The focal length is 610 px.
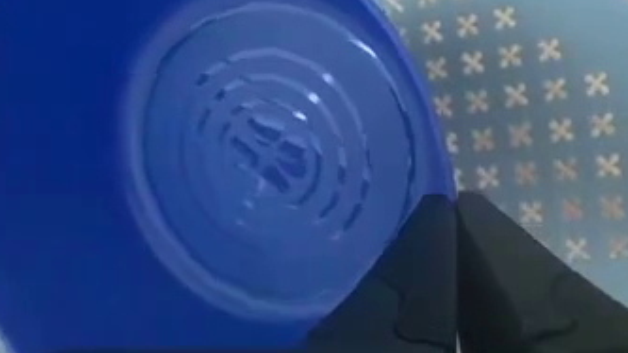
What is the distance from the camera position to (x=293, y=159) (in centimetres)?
16.3

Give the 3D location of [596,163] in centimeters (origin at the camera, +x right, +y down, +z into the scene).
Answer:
(7.8, -0.3, 16.0)

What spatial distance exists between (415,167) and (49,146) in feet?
0.309

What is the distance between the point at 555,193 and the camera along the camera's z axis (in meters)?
0.167

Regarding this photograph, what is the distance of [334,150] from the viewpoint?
0.517 ft

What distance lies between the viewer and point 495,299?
0.074 meters

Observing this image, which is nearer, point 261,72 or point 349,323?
point 349,323

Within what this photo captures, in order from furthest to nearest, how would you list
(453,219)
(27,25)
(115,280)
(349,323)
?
(115,280)
(27,25)
(453,219)
(349,323)

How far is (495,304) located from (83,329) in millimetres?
120

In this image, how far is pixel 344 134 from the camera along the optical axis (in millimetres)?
156

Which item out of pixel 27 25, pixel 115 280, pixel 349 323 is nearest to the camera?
pixel 349 323

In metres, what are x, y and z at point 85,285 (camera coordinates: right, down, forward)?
(-0.057, 0.027, 0.167)

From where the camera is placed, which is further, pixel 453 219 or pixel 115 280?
pixel 115 280

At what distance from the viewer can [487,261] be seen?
7.8 centimetres

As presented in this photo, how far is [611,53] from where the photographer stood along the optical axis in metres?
0.154

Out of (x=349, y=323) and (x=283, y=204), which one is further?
(x=283, y=204)

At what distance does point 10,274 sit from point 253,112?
70mm

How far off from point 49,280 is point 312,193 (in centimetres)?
6.8

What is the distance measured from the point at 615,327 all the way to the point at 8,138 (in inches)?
5.85

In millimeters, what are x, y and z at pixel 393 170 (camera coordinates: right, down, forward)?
(20, -2, 152)

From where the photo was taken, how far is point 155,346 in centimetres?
16.6

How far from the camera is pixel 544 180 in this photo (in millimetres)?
168

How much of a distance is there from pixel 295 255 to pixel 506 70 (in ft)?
0.259
